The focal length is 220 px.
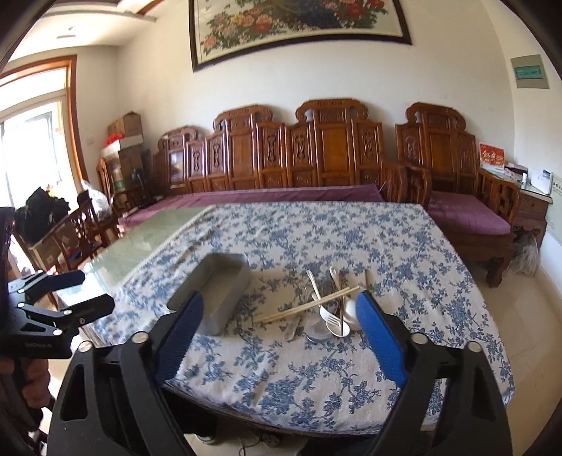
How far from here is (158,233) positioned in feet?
2.77

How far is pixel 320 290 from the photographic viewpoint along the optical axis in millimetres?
450

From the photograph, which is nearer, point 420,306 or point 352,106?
point 420,306

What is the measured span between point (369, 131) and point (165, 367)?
5.230 feet

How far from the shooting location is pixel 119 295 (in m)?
0.48

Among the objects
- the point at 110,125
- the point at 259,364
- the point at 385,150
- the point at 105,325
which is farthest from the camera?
the point at 110,125

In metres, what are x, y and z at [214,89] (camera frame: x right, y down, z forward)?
(-0.552, -1.256, 1.469)

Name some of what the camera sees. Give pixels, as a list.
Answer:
- spoon (351, 310)

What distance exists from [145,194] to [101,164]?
2.037 feet

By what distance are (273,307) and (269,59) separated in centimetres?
172.5

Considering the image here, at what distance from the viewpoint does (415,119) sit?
114.5cm

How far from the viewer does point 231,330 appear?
14.89 inches

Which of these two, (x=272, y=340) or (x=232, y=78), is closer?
(x=272, y=340)

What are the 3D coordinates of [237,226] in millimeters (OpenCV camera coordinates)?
(-155, -38, 793)

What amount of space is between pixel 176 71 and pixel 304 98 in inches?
50.75

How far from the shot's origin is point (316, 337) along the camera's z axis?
0.34 metres

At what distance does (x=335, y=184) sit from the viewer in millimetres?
1462

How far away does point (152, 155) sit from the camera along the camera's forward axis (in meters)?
1.86
